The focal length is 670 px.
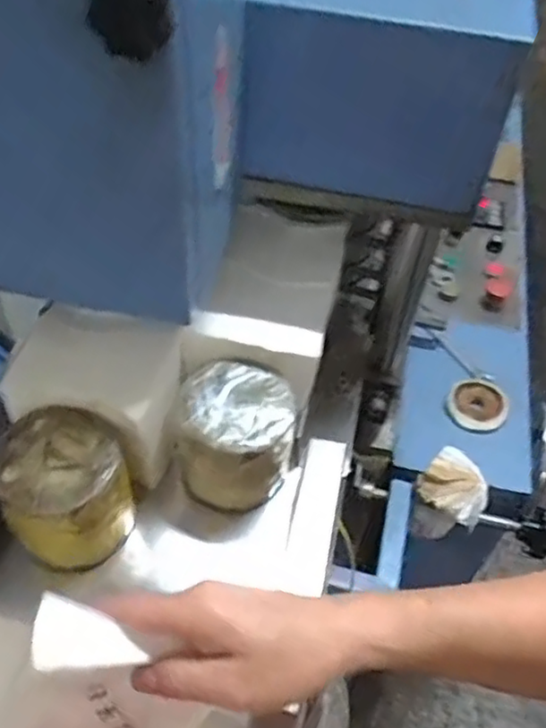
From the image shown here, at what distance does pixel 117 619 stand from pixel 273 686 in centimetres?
8.8

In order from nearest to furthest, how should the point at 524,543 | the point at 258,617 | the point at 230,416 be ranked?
the point at 258,617 → the point at 230,416 → the point at 524,543

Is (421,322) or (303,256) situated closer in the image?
(303,256)

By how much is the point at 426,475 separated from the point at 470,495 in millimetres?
53

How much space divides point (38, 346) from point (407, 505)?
1.466 ft

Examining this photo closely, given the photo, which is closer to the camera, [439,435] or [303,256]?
[303,256]

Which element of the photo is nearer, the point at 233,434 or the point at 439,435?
the point at 233,434

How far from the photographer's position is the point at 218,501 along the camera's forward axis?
56.9 centimetres

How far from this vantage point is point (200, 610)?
0.33m

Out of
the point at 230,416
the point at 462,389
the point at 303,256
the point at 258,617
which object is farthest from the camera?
the point at 462,389

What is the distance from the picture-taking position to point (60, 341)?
52.2 centimetres

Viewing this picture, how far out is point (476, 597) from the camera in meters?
0.37

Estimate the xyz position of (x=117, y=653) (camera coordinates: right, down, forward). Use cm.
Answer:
(-8.1, 15.0, 34.0)

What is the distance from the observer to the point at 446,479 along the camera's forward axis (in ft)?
2.48

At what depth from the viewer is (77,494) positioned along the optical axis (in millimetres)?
480

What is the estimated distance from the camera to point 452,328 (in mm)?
941

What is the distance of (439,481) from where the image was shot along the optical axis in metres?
0.76

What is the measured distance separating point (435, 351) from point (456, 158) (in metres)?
0.40

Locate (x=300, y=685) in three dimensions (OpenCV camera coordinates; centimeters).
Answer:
(1.4, 16.2, 33.1)

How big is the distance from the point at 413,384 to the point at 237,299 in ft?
1.24

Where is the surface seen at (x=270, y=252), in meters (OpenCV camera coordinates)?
(-0.002, -0.099, 0.611)

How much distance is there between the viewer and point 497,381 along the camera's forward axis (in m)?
0.89

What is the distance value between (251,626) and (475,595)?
132 millimetres
